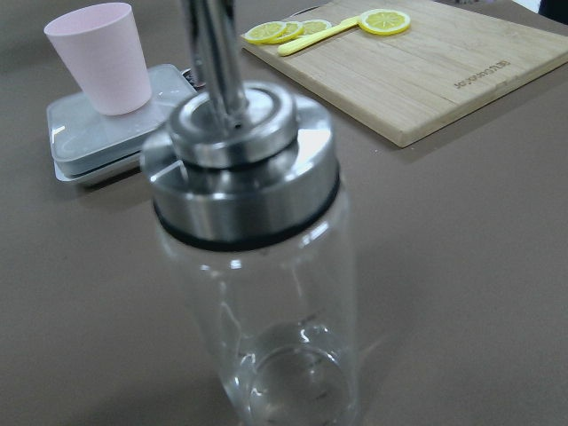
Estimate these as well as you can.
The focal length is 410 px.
1. What distance is pixel (390, 87) from the camera at? Use m. Answer in JSON.
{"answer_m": 0.405}
2. Along the viewing direction, how far away is pixel (65, 260)? Use m. Answer in JSON.
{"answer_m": 0.321}
3. distance pixel (276, 72) and pixel (390, 87)
Use m. Answer in JSON.
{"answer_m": 0.159}
4. Can you tell how far pixel (192, 143) is from the camera? Use m. Answer in JSON.
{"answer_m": 0.094}
5. Determine whether pixel (172, 213) or pixel (390, 377) is closer to the camera. Answer in JSON.
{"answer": "pixel (172, 213)"}
6. Depth order question: does pixel (276, 72) come after pixel (548, 149) going away from the camera? Answer in JSON.
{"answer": true}
7. How far is pixel (548, 149) away from pixel (172, 213)? Use m. Answer in JSON.
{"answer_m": 0.336}
